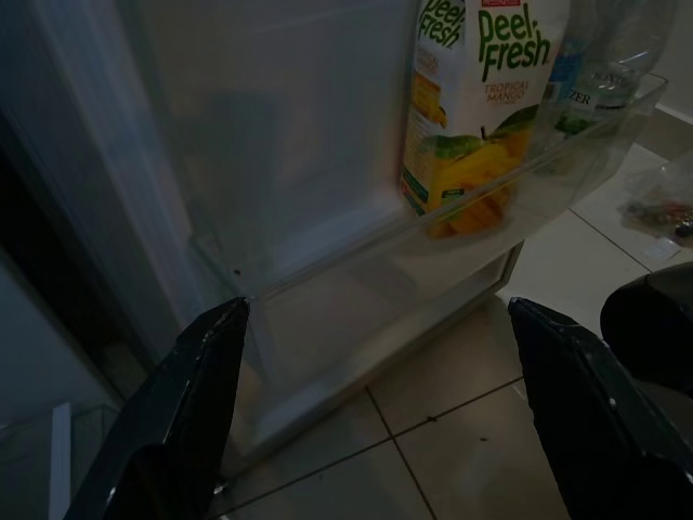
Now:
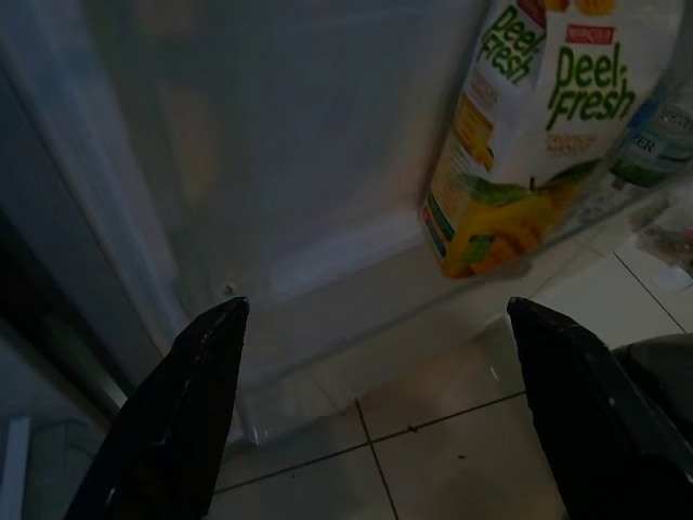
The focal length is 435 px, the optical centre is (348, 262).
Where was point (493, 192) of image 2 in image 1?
[452, 145]
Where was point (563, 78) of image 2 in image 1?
[486, 35]
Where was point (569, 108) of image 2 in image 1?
[496, 59]
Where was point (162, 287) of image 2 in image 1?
[181, 241]
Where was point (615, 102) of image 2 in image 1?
[534, 50]
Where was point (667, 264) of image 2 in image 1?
[654, 237]
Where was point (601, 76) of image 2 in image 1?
[517, 30]
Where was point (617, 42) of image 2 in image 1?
[525, 3]
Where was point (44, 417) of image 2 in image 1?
[84, 405]
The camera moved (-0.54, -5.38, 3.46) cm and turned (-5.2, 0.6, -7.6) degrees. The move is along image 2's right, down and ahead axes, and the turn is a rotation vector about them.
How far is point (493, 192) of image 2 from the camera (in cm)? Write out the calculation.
Same point in image 1: (452, 145)
Lens distortion: small
With the camera's turn undone = (452, 145) rotated by (5.2, -0.6, 7.6) degrees = (468, 117)
Disparity in y = 117 − 192 = -75 px
Pixels from centre = 117 − 262 = -145 px
Depth = (focal length × move down − pixels from centre × move ahead) / disparity = (435 × (-5.38) − (-145) × 3.46) / (-75) = (-2340.3 − (-501.7)) / (-75) = -1838.6 / (-75) = 24.5 cm
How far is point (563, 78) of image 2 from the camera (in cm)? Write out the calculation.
Same point in image 1: (486, 35)
Lens distortion: small
With the camera's turn undone = (486, 35) rotated by (5.2, -0.6, 7.6) degrees = (521, 5)
Disparity in y = 5 − 78 = -73 px
Pixels from centre = 5 − 262 = -257 px
Depth = (focal length × move down − pixels from centre × move ahead) / disparity = (435 × (-5.38) − (-257) × 3.46) / (-73) = (-2340.3 − (-889.22)) / (-73) = -1451.08 / (-73) = 19.9 cm
